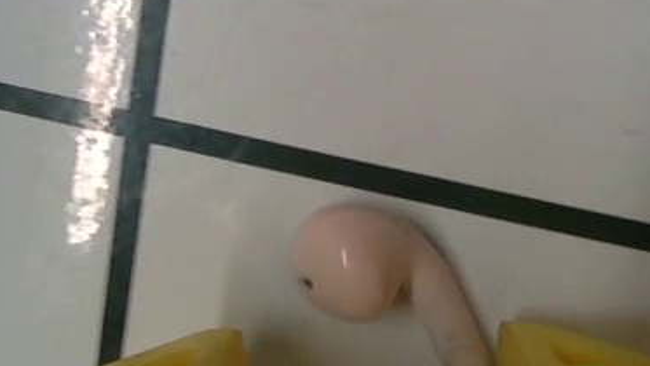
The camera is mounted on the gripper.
> If the white tile seen at [629, 9] and the pale pink earbud seen at [359, 257] were packed into a tray keeping their left-to-right order from the photo, which end would the pale pink earbud seen at [359, 257] go in, left or right?
left
> If you cut the photo in half but wanted to keep the white tile seen at [629, 9], which half would you keep, left or right?
right
